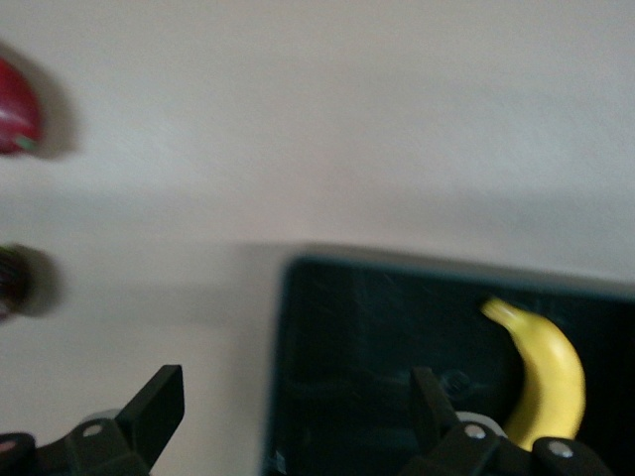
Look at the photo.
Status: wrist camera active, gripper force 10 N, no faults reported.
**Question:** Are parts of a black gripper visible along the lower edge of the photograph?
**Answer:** Yes, parts of a black gripper are visible along the lower edge.

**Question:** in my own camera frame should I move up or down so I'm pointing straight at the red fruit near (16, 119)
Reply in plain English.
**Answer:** Up from the camera's view.

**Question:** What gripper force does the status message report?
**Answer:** The status message reports a gripper force of 10 N.

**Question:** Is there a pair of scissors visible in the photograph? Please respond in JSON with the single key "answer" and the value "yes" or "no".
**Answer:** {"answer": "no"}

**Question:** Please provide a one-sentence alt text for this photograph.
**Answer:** A robotic gripper is positioned above a pale surface and a dark container holding a piece of yellow fruit.

